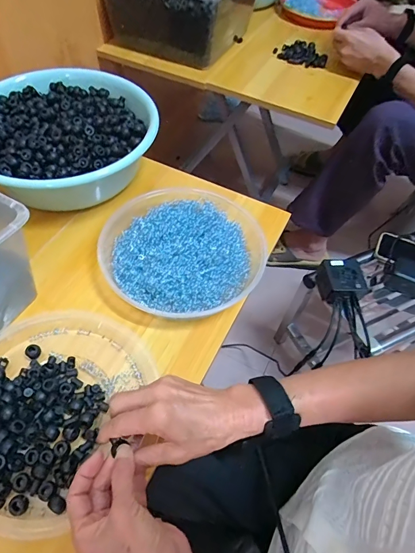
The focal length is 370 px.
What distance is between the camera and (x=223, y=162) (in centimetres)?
120.3

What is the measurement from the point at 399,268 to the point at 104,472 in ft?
2.18

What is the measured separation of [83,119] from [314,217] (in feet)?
2.06

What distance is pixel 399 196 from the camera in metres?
1.09

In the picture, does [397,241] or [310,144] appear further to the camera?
[310,144]

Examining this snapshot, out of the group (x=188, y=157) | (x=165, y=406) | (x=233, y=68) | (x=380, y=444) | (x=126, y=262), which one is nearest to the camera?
(x=165, y=406)

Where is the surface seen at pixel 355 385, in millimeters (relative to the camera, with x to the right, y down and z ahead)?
(136, 101, 341)

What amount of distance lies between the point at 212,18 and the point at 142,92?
273 millimetres

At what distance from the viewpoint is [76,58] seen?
86.6cm

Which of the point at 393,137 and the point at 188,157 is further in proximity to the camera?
the point at 188,157

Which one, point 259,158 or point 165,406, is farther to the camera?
point 259,158

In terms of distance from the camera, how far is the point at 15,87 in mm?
602

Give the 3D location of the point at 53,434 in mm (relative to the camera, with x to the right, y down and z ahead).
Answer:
(-162, 166, 368)

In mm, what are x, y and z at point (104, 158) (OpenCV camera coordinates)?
(-154, -174, 544)

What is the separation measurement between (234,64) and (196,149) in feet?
1.02

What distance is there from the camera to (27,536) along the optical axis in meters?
0.31

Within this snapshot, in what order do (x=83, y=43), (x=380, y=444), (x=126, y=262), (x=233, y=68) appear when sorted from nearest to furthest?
(x=380, y=444)
(x=126, y=262)
(x=83, y=43)
(x=233, y=68)

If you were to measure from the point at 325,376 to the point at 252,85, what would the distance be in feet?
3.21

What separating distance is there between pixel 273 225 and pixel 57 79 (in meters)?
0.44

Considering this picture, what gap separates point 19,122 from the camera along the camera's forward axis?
1.844 feet

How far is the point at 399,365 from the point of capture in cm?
34.4

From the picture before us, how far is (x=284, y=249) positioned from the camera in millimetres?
1129

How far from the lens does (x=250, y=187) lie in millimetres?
1250
